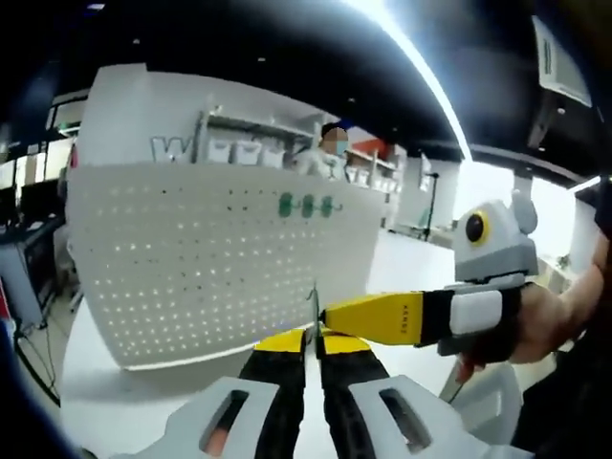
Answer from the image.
please estimate depth for pixel column 308, row 290
0.456 meters.
does pixel column 230, row 143 sit closer to the lens than pixel column 378, row 203 does
(Y/N)
N.
I'd like the distance from the camera to pixel column 461, row 230.
0.139 meters.
Let me know the depth of pixel column 318, row 251.
0.441 meters.
